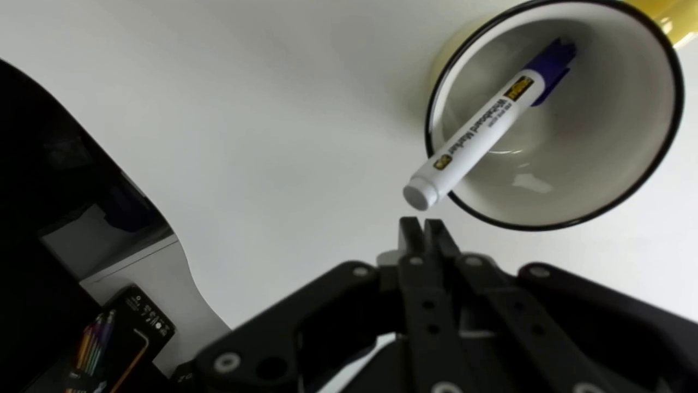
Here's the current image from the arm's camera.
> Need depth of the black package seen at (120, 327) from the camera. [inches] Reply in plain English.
It's 21.2 in away.
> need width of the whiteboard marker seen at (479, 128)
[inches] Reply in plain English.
It measures about 0.6 in.
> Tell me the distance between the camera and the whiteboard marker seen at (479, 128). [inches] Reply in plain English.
I'd estimate 6.3 in.
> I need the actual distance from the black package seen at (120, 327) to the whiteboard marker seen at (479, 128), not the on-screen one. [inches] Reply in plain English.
It comes to 22.0 in.
